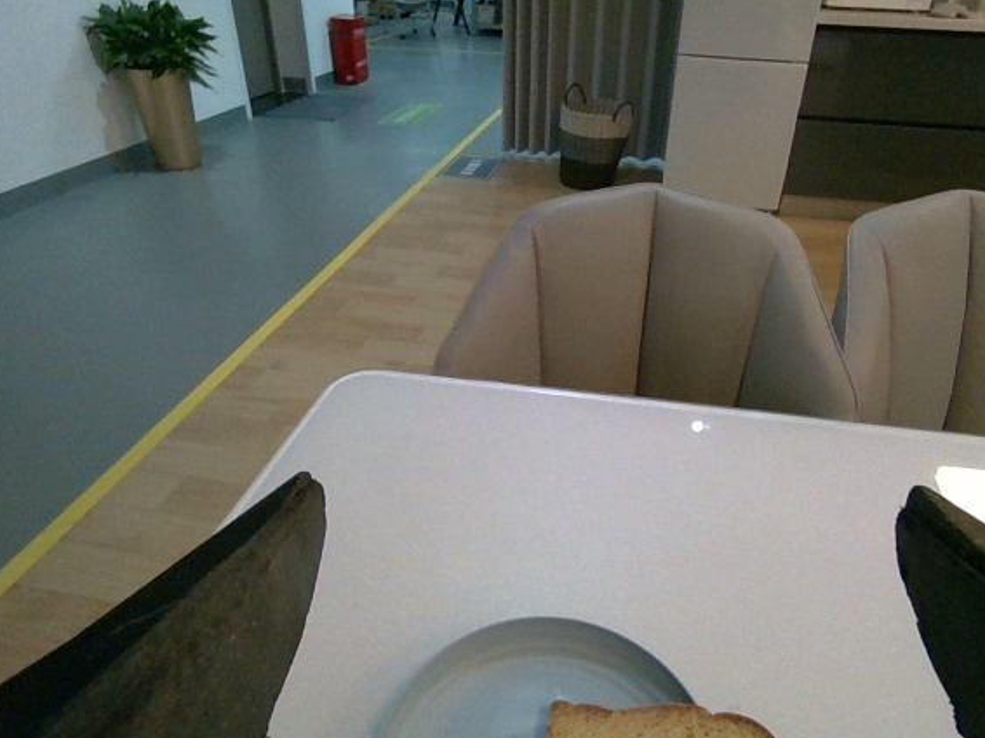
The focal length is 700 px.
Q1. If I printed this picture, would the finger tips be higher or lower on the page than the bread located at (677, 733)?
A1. The finger tips are higher in the picture.

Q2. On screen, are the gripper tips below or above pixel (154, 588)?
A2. The gripper tips appear above pixel (154, 588) in the photo.

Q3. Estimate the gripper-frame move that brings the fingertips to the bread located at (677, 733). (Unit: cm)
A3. In the tool frame, the offset from the fingertips to the bread located at (677, 733) is 7.0 centimeters to the right, 32.7 centimeters down and 16.4 centimeters forward.

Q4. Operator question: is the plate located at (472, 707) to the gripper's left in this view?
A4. Yes

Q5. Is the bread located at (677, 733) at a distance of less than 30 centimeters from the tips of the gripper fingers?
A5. No

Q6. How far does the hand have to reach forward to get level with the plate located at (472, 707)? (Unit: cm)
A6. Measured along the approach axis, the fingertips are short of the plate located at (472, 707) by 19.5 centimeters.

